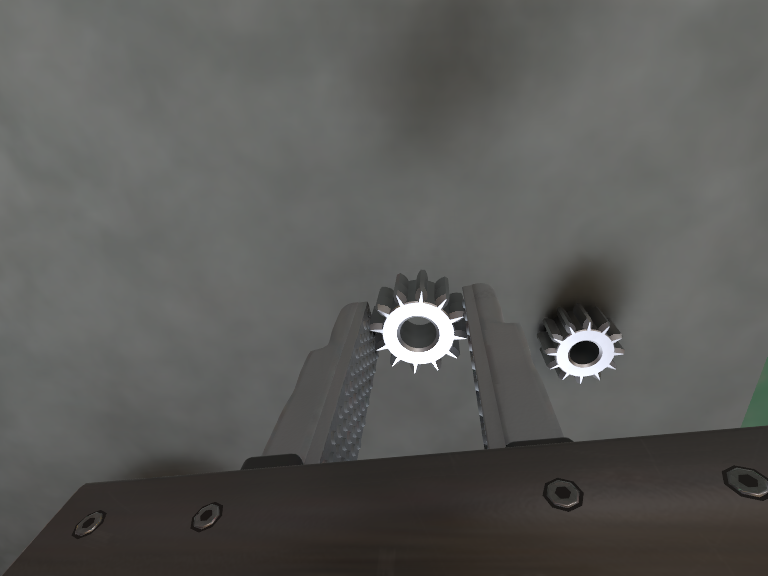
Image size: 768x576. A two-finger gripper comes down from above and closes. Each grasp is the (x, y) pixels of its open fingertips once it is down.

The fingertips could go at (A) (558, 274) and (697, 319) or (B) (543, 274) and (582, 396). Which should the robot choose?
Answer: B

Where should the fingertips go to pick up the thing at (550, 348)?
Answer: [[520, 361], [635, 309]]

